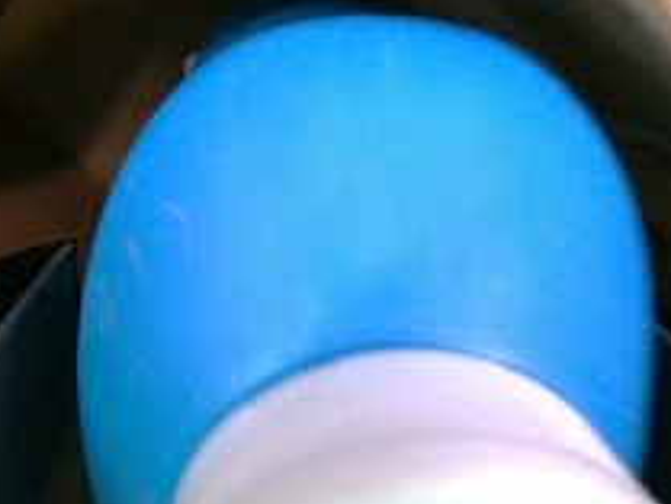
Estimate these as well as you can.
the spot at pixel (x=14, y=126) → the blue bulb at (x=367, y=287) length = 167 mm
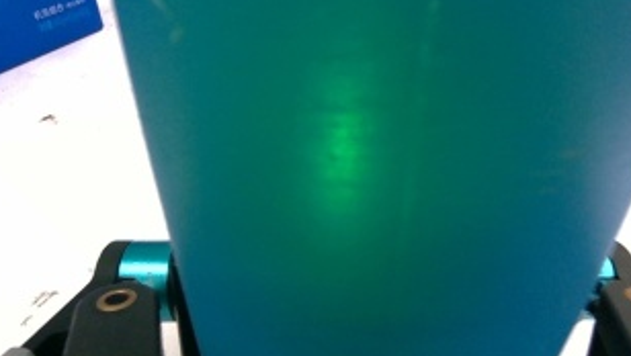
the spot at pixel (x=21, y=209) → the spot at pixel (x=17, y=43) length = 185 mm
